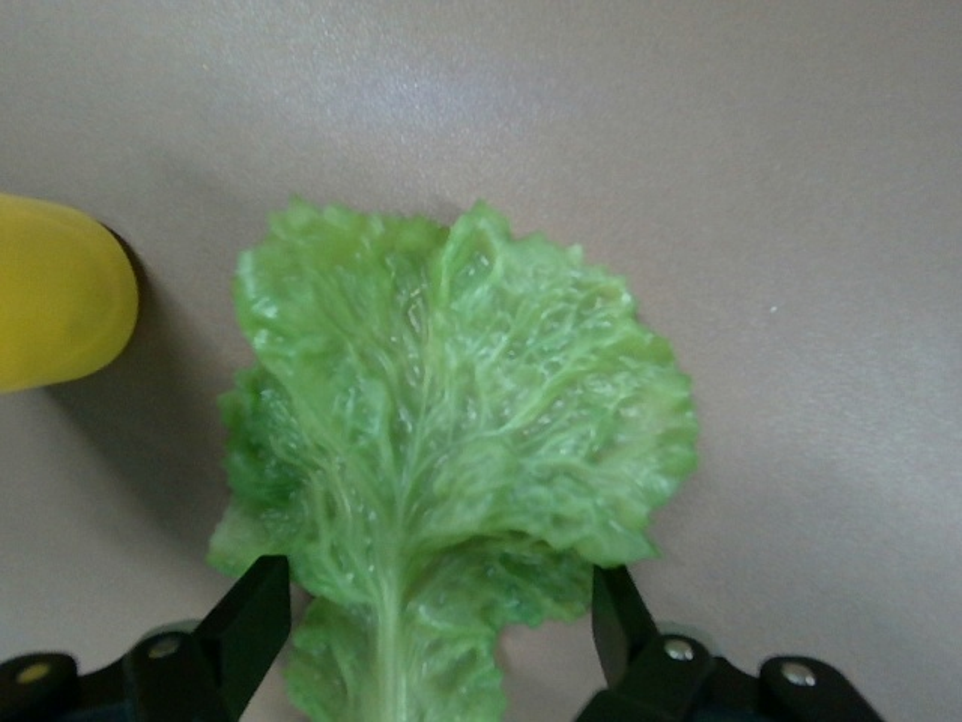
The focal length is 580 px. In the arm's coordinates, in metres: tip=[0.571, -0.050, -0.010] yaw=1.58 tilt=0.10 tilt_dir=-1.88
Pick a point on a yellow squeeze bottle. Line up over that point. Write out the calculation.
Yellow squeeze bottle: at (68, 285)
Where the gripper would land: (446, 575)
Gap right in the image ≈ -0.081 m
Gap up in the image ≈ 0.082 m
Image right, in the arm's axes = (cos(yaw), sin(yaw)) = (cos(1.58), sin(1.58)) = (-0.009, 1.000)
Image up, in the arm's axes = (-sin(yaw), cos(yaw)) = (-1.000, -0.009)
Move = gap right · image right + gap up · image up = -0.081 · (-0.009, 1.000) + 0.082 · (-1.000, -0.009) = (-0.081, -0.082) m
New position = tip + move = (0.571, -0.050) + (-0.081, -0.082) = (0.490, -0.132) m
Distance to move = √((-0.081)² + (-0.082)²) = 0.115 m
Already lined up (within 0.02 m)? 0.115 ≥ 0.02, so no
